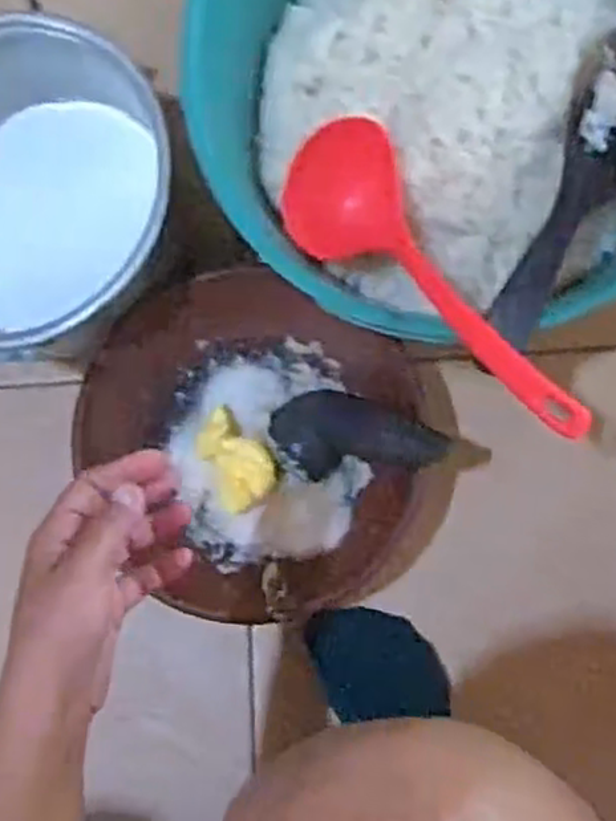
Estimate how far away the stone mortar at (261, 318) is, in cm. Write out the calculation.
Edge pixels: (246, 265), (246, 625)
True size ~ 28.5 cm
Apparent size = 625 - 265 = 360 px
Focal length ~ 900 px
Depth = focal length * true size / apparent size = 900 * 28.5 / 360 = 71.2 cm
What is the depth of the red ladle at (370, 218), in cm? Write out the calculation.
Edge pixels: (339, 118), (576, 440)
True size ~ 24.7 cm
Apparent size = sqrt((576 - 339)**2 + (440 - 118)**2) = 400 px
Depth = focal length * true size / apparent size = 900 * 24.7 / 400 = 55.6 cm
